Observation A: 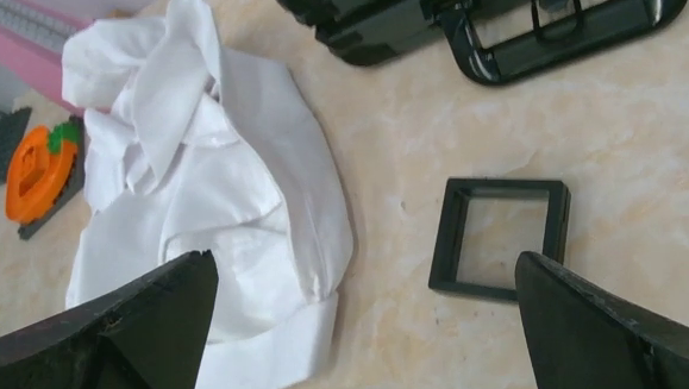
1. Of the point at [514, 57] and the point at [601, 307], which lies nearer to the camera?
The point at [601, 307].
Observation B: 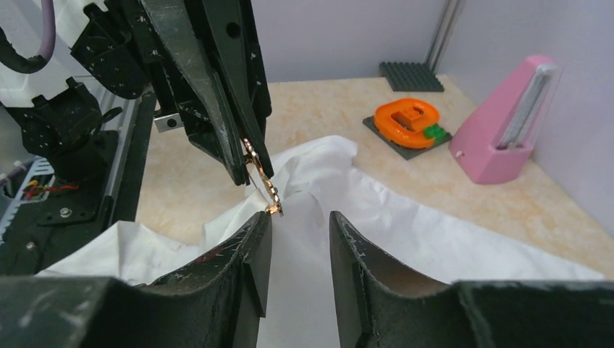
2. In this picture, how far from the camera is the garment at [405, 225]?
About 18.2 inches.
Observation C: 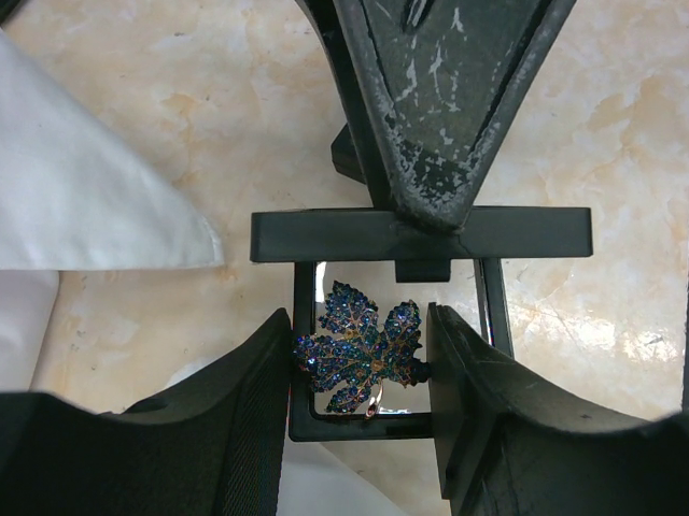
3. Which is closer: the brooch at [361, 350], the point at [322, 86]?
The brooch at [361, 350].
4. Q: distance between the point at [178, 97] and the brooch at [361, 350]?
About 8.3 inches.
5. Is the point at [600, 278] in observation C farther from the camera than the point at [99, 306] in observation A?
Yep.
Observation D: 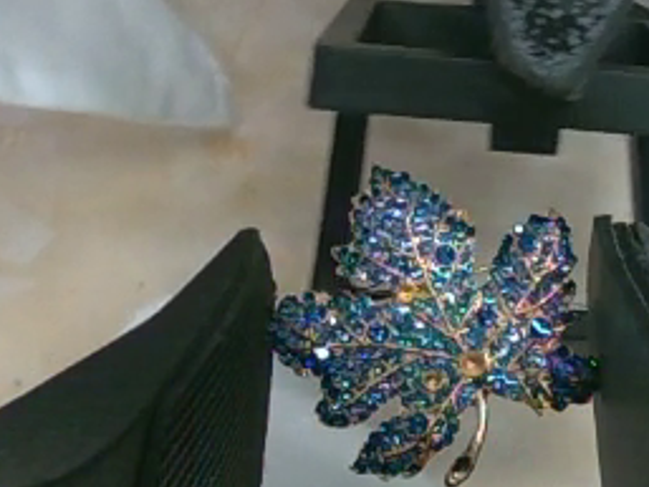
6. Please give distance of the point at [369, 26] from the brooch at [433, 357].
About 3.2 inches.
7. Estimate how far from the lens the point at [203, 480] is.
About 4.0 inches.
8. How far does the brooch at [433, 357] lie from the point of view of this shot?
About 5.4 inches.
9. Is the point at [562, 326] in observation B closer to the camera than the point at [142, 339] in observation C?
Yep.
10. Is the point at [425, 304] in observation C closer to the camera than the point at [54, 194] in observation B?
Yep.
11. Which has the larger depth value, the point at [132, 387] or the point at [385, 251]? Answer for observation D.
The point at [385, 251].
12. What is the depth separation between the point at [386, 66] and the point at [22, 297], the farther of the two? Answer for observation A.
About 9.1 inches.
